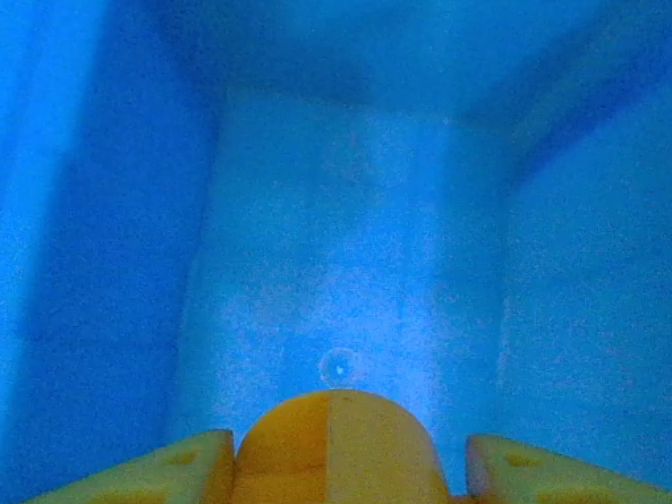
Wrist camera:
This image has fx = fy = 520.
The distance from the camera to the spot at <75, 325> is 11.5cm.
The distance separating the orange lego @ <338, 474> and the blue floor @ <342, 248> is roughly 14.5cm.
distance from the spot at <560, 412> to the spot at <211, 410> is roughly 12.4cm
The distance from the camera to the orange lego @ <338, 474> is 7.0cm.
